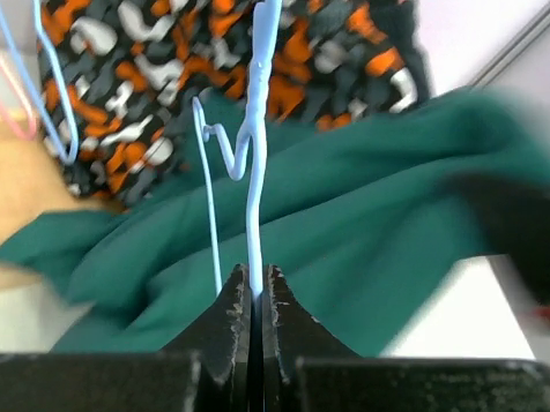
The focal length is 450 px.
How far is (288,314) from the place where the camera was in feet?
0.31

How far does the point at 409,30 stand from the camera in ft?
1.34

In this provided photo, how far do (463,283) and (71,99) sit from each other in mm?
765

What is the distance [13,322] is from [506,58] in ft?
3.52

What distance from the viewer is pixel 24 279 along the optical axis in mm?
525

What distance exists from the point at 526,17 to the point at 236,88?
2.588 ft

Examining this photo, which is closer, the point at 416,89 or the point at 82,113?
the point at 416,89

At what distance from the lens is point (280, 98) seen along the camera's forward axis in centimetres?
41.2

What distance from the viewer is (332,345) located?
0.08 metres

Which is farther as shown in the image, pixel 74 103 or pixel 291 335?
pixel 74 103

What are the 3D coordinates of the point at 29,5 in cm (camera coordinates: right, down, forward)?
(-37.7, -30.9, 67.4)

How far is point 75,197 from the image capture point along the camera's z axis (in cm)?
61.2

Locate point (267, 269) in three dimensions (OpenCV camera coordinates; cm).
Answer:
(-0.2, 1.9, 13.4)

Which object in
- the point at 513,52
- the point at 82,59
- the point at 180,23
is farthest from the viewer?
the point at 513,52

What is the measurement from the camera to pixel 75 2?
0.48 meters

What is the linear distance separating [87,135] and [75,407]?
587 mm

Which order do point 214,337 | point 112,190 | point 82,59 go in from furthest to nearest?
point 112,190
point 82,59
point 214,337

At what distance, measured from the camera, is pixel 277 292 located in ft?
0.36

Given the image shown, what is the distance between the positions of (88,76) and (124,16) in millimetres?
100

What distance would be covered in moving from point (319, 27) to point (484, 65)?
0.84m

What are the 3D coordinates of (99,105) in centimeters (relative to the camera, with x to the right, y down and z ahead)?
(-21.4, -12.3, 54.0)

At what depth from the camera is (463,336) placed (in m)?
0.80
